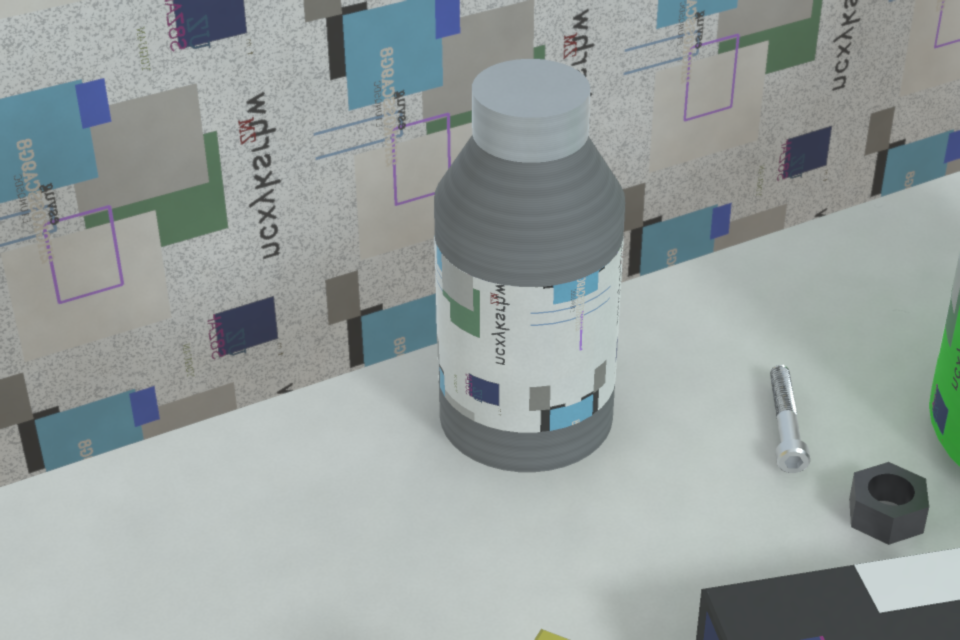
Edge to edge, how wide is the nut near <894, 491> in centimeters? No need to be exact.
Answer: 2
Give me a length estimate for the bottle near <528, 274>. Give it in centimeters. No need to be exact.
Answer: 12
how far apart the bottle near <528, 274> and the nut near <894, 491>
Give it in centimeters. No need to be exact.
Answer: 12
narrower than 10 cm, the bottle near <528, 274>?
Answer: Yes.
